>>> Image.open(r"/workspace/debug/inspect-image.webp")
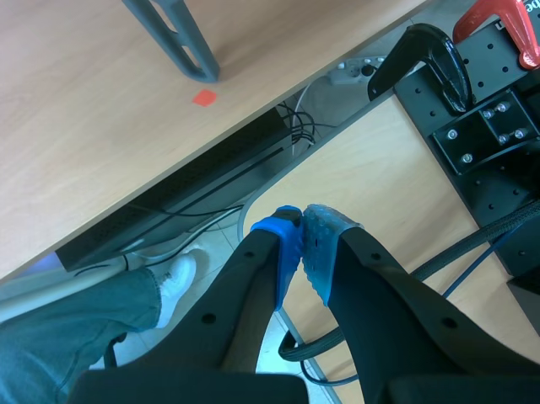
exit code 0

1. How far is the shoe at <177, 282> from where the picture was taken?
Depth: 41.8 inches.
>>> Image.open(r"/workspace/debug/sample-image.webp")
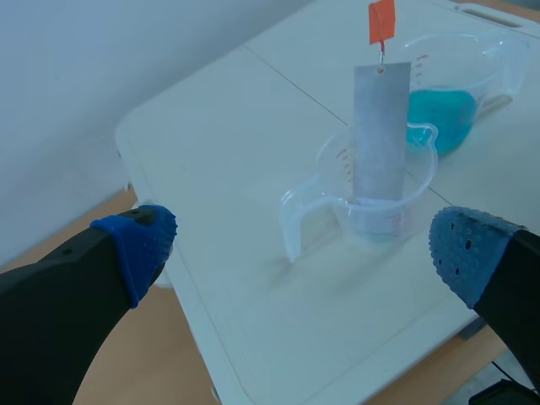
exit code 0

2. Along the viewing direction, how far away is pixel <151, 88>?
About 28.4 inches.
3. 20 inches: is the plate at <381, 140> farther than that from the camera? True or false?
false
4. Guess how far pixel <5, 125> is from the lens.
Maybe 24.4 inches.
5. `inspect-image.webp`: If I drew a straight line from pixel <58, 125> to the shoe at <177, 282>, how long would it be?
About 28.6 inches.
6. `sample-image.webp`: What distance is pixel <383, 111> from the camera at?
Its depth is about 10.8 inches.
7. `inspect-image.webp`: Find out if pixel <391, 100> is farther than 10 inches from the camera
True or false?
true
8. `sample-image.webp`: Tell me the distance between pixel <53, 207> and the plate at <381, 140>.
Approximately 30.9 inches.
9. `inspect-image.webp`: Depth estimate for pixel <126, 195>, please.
The camera is 16.5 inches from pixel <126, 195>.
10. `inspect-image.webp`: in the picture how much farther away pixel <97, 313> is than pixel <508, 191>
Something like 17.9 inches.
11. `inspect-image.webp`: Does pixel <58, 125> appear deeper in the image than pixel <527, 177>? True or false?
true
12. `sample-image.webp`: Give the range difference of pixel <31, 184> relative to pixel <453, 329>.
17.5 inches more distance.
